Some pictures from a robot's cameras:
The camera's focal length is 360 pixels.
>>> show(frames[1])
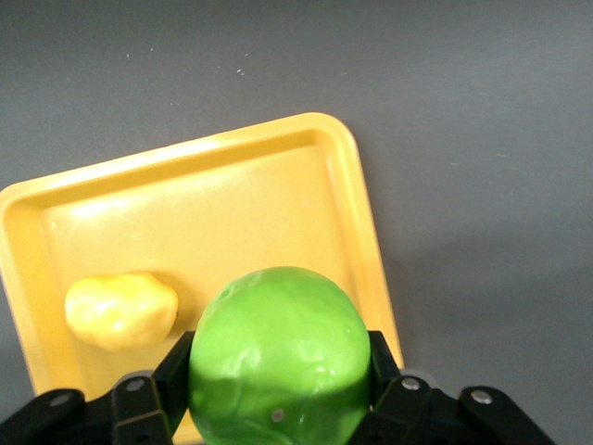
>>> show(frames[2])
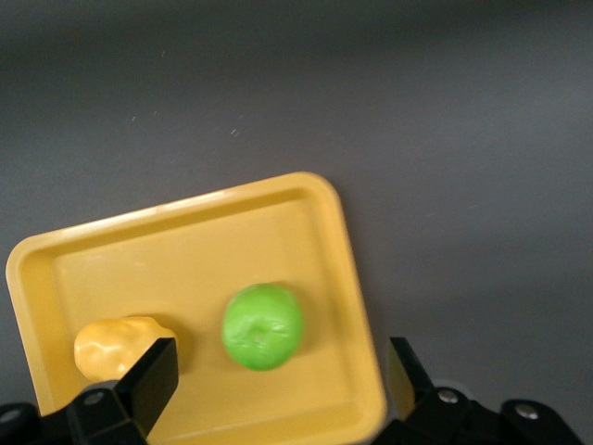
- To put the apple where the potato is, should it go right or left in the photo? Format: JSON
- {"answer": "left"}
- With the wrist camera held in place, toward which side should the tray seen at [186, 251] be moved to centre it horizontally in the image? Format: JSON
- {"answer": "right"}
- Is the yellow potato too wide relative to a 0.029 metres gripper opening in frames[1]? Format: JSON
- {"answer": true}
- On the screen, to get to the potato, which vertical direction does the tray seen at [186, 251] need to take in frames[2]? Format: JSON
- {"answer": "down"}
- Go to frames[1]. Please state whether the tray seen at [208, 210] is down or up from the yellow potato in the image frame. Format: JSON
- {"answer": "up"}
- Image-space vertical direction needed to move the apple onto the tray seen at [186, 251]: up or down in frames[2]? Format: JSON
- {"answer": "up"}
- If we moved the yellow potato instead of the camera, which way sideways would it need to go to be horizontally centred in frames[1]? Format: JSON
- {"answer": "right"}
